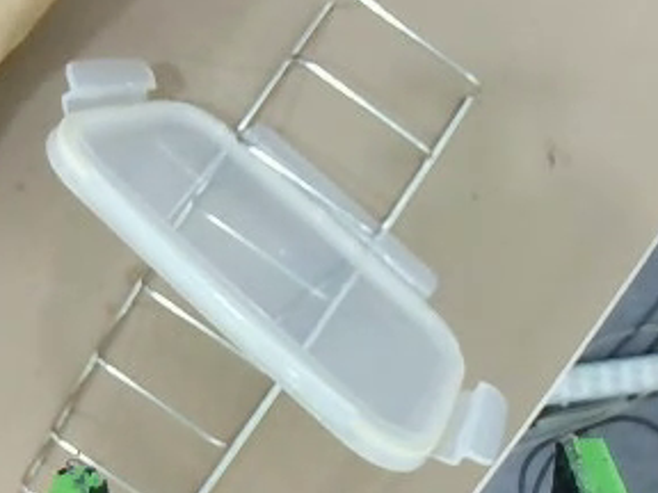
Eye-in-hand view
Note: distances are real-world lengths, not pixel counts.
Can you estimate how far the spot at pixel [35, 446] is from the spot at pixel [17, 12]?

24.7 cm

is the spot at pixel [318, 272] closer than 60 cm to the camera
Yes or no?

yes

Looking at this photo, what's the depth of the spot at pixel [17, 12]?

34.4 cm

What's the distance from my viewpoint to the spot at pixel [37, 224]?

44.0 cm

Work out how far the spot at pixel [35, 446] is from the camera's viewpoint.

45.2 cm

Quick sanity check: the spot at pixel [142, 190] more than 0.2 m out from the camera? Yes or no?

yes

